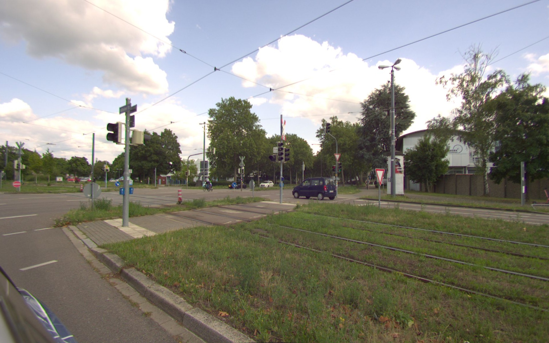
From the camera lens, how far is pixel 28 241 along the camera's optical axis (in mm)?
6441

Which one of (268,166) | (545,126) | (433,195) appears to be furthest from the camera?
(268,166)

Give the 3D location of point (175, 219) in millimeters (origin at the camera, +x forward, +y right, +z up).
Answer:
(9909, -3290, -1664)

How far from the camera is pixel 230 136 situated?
5398cm

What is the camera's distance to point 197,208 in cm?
1408

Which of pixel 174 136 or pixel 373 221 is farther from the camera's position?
pixel 174 136

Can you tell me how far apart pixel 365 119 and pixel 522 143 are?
2965cm

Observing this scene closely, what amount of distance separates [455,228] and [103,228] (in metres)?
10.1

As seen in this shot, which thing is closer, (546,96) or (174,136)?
(546,96)

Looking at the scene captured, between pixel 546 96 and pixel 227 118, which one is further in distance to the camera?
pixel 227 118

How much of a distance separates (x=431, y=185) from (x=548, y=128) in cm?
1646

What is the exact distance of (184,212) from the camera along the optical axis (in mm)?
12470

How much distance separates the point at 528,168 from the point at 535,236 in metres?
17.1

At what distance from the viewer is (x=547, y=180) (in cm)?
2375

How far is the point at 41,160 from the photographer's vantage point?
2116 inches

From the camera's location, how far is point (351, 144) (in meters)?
50.2

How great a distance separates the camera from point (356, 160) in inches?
2423

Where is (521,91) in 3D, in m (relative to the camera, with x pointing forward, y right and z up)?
(21.29, 18.79, 5.76)

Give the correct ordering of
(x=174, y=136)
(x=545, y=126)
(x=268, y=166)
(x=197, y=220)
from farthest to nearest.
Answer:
(x=268, y=166), (x=174, y=136), (x=545, y=126), (x=197, y=220)

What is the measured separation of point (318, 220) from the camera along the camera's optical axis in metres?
9.99

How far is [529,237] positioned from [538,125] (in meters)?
18.6

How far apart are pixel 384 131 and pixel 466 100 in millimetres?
20194

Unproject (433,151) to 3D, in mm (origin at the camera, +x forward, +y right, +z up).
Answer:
(33863, 19433, 2154)
